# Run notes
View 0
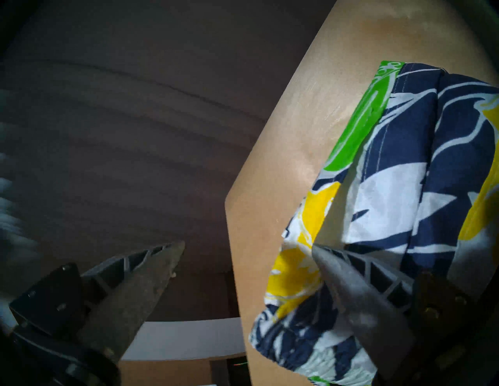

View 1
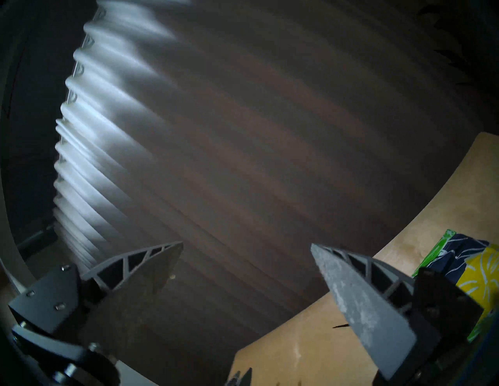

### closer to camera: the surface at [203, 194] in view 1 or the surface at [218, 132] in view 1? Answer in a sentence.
The surface at [218, 132] in view 1 is nearer.

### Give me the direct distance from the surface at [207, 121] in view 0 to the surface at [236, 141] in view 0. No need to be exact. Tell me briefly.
Looks like 0.17 metres.

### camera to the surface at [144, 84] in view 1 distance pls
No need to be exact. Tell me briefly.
Estimated at 1.03 metres.

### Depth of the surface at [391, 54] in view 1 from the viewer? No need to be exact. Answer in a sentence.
I'd estimate 0.66 metres.

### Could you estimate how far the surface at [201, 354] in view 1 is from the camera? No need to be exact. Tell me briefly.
Looks like 1.78 metres.

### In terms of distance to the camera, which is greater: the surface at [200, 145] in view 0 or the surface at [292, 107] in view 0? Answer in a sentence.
It's the surface at [200, 145] in view 0.

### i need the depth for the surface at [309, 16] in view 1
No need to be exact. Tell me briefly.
About 0.70 metres.

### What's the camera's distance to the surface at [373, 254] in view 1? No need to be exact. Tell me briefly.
Maybe 0.97 metres.

